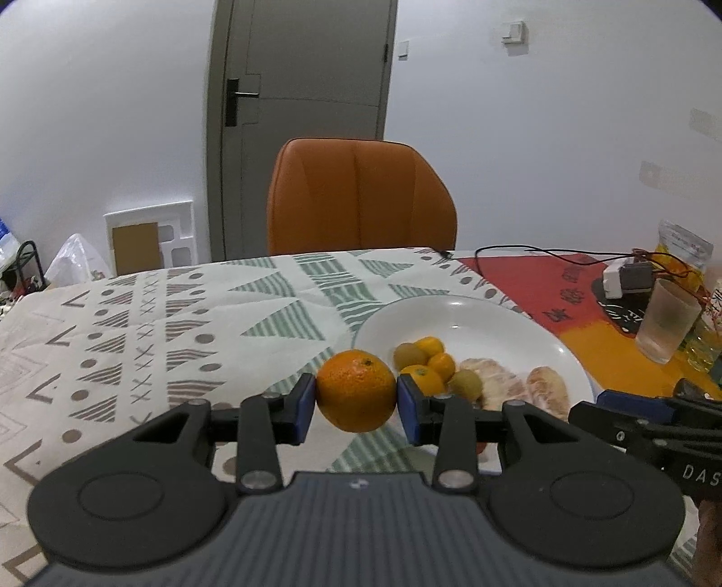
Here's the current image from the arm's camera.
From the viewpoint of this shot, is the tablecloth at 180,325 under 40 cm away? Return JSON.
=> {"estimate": true}
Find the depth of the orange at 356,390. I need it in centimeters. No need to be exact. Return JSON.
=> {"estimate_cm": 13}
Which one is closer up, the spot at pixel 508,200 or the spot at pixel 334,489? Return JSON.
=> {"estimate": "spot at pixel 334,489"}
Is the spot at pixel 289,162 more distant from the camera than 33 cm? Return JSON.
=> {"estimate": true}
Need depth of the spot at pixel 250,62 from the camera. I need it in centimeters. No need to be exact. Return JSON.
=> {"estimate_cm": 118}
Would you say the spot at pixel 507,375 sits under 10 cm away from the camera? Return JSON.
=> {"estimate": false}
